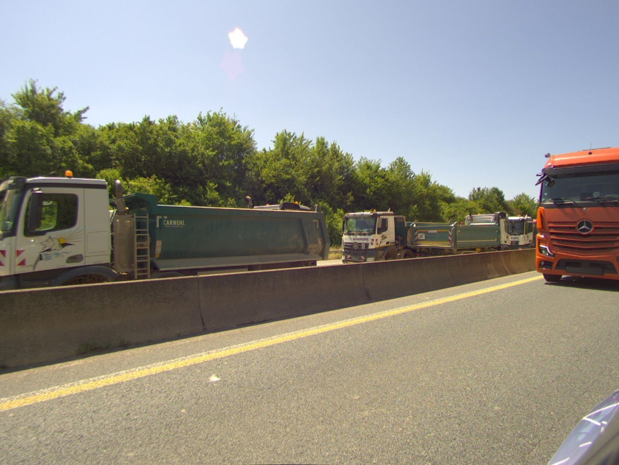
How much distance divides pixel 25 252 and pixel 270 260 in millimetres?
5789

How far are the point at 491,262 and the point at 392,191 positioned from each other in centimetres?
4114

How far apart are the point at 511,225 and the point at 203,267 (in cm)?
2223

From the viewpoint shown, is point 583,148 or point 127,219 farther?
point 583,148

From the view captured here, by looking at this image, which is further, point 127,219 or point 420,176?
point 420,176

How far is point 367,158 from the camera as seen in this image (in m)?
58.9

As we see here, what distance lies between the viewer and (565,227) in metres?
11.1

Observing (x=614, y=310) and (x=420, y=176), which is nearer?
(x=614, y=310)

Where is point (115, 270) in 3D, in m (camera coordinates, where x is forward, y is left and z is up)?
(8.12, 4.22, -0.80)

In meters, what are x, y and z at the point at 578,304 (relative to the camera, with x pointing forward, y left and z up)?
(8.11, -5.41, -1.40)

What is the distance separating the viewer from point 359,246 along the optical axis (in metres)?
20.3

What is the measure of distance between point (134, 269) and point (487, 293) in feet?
27.1

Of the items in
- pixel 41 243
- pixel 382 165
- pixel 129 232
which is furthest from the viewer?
pixel 382 165

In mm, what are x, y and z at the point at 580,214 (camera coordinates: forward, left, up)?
(10882, -7322, 476)

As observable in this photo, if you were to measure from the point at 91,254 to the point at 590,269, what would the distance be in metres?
12.4

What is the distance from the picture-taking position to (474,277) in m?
12.1

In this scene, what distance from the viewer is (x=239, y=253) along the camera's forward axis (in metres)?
10.4

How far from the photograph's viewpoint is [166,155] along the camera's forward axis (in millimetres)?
32042

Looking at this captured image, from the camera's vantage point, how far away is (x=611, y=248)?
10.4 m

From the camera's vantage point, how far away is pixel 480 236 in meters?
21.8

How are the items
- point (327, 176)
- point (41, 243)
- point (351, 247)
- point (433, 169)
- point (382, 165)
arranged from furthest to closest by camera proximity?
point (433, 169) → point (382, 165) → point (327, 176) → point (351, 247) → point (41, 243)

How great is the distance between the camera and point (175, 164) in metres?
33.0

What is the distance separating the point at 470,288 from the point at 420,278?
4.26 ft
